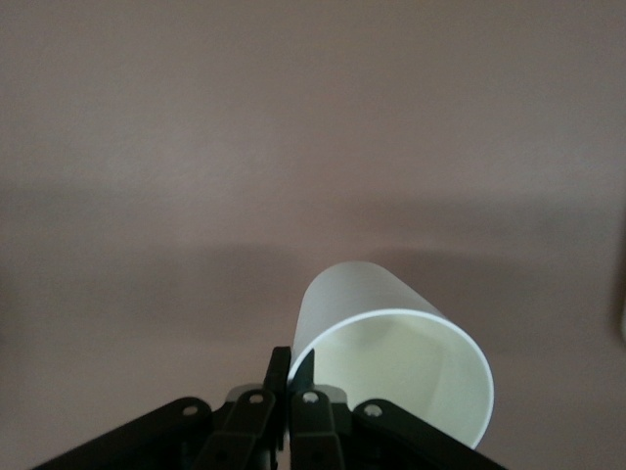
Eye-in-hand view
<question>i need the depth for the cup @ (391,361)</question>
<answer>Depth: 20.5cm.</answer>
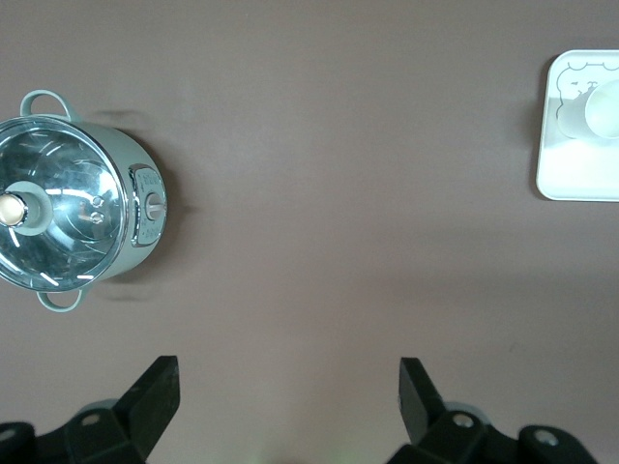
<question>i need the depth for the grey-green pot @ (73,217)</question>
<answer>Depth: 56.3cm.</answer>
